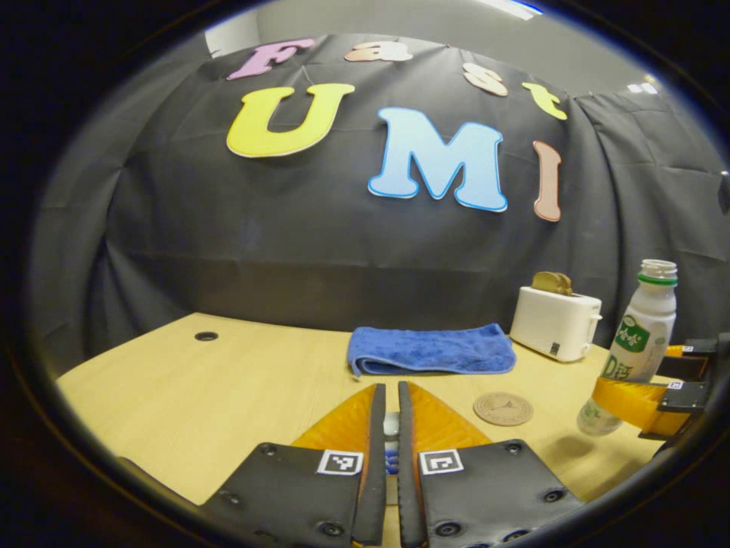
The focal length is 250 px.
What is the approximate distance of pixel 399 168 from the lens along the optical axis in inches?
23.34

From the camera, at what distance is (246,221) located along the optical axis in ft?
1.933

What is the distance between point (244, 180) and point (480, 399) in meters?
0.770

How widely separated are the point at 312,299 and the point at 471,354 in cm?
42.1

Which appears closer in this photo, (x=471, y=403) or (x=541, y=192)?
(x=471, y=403)

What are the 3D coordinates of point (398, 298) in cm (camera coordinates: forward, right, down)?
(64.5, 8.9, 7.4)

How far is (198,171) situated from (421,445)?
0.809 meters

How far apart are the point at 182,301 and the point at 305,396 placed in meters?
0.580

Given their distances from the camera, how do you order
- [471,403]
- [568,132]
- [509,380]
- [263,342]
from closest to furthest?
1. [471,403]
2. [509,380]
3. [263,342]
4. [568,132]

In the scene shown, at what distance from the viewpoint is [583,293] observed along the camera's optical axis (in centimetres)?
66.1

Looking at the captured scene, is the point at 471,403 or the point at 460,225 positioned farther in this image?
the point at 460,225

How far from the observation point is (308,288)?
2.077 feet

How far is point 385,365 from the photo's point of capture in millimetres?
434

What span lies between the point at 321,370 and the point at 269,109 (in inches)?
32.07

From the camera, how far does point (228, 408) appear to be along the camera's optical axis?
257mm

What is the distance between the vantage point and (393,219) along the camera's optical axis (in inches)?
24.08

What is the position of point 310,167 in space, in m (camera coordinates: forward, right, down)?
(0.582, -0.150, -0.316)

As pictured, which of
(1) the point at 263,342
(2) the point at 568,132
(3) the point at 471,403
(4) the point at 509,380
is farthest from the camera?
(2) the point at 568,132

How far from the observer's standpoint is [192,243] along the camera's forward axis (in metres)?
0.578

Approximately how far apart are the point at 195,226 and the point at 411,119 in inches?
27.83

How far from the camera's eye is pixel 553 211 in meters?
0.627

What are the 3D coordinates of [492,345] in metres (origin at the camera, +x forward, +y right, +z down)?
(0.470, 0.277, 0.181)

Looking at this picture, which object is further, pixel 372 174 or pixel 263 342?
pixel 372 174
